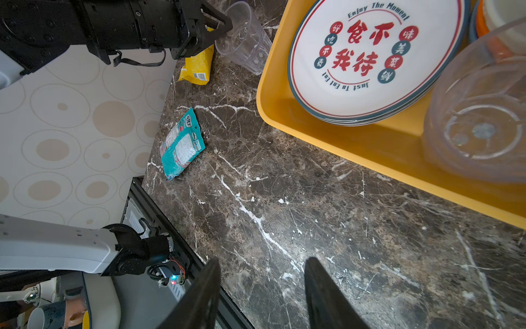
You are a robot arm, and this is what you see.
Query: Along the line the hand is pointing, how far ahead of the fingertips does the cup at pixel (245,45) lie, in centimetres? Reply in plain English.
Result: The fingertips would draw even with the cup at pixel (245,45) after a forward move of 28.9 centimetres.
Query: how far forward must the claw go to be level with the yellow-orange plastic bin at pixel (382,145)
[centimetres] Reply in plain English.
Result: To be level with the yellow-orange plastic bin at pixel (382,145), the gripper must still advance 16.7 centimetres.
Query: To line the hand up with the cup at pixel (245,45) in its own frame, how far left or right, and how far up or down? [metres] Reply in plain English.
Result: In the gripper's frame, pointing the fingers straight at the cup at pixel (245,45) calls for a shift of 0.025 metres to the left and 0.113 metres up.
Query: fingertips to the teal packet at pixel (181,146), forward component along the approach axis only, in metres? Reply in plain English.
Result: The approach depth from the fingertips to the teal packet at pixel (181,146) is about 0.377 metres.
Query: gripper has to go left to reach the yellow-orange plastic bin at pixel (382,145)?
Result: no
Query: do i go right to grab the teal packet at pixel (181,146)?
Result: no
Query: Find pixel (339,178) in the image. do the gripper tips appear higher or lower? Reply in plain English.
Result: In the image, the gripper tips appear lower than pixel (339,178).
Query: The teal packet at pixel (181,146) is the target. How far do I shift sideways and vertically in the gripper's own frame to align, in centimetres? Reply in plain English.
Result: To line the gripper up with the teal packet at pixel (181,146) in its own frame, it should move 20.3 centimetres to the left and 8.9 centimetres down.
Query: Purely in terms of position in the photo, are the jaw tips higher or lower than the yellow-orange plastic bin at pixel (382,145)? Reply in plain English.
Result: The jaw tips are lower in the photo.
